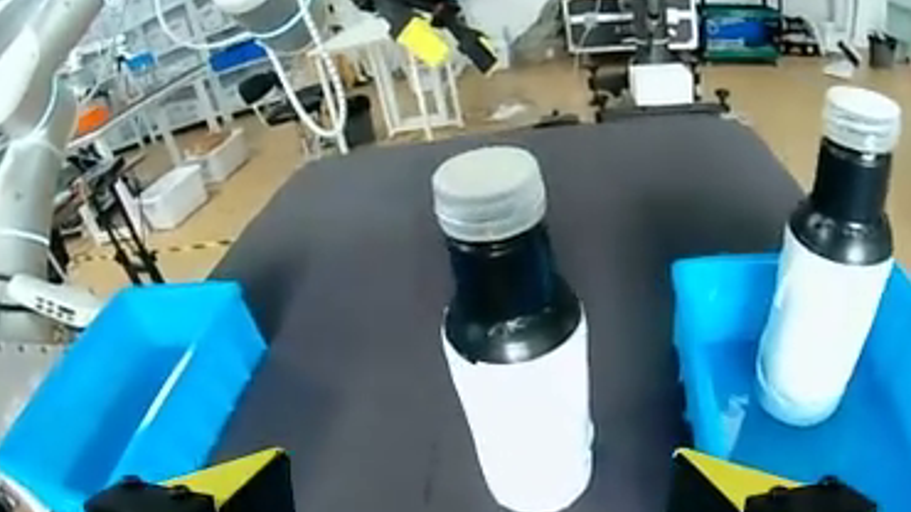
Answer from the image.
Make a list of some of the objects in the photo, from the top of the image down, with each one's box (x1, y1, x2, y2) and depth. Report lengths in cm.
1. blue plastic bin: [209, 39, 266, 74], 372.4 cm
2. black and white bottle: [756, 86, 901, 426], 21.7 cm
3. white storage bin: [199, 128, 249, 185], 290.1 cm
4. white storage bin: [140, 165, 209, 231], 253.4 cm

